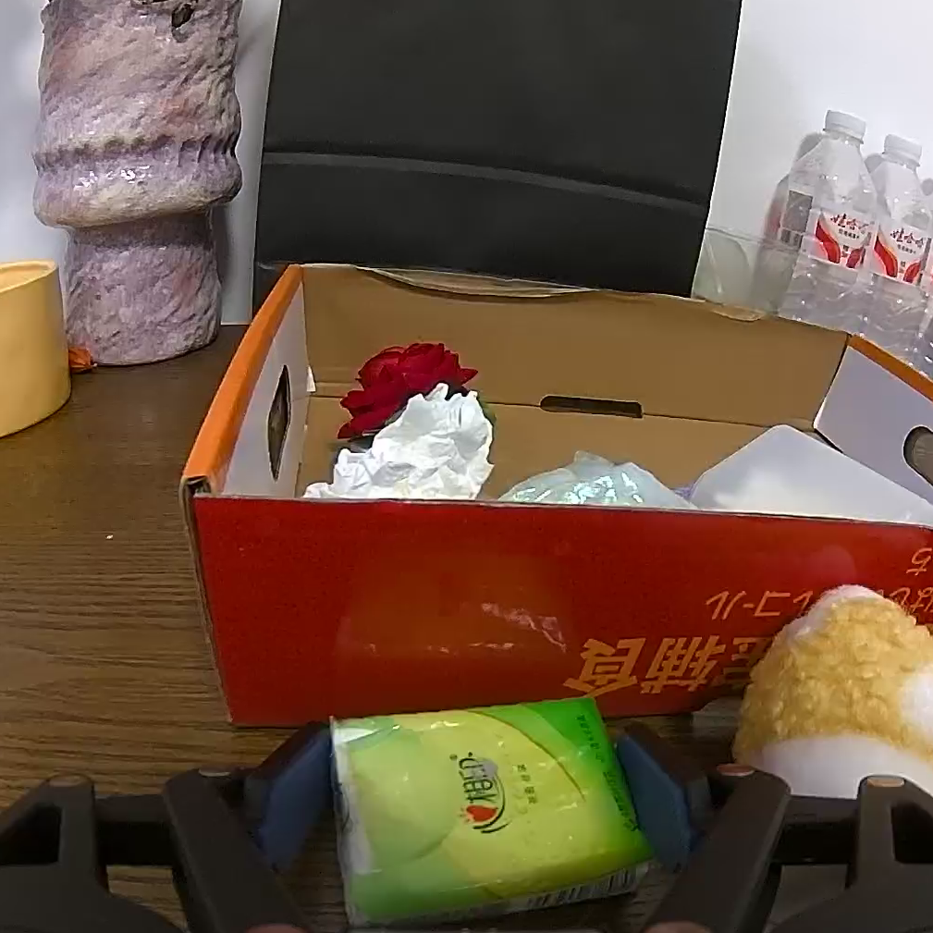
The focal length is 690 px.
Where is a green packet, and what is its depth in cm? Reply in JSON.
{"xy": [490, 808], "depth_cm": 12.9}
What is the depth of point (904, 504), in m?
0.21
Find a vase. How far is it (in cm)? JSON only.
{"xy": [141, 116], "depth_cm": 27.4}
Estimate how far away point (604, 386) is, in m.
0.36
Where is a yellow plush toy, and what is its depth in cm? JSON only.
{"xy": [854, 692], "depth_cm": 13.0}
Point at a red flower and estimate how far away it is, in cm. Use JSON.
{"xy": [392, 374], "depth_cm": 26.8}
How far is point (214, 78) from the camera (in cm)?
29.6
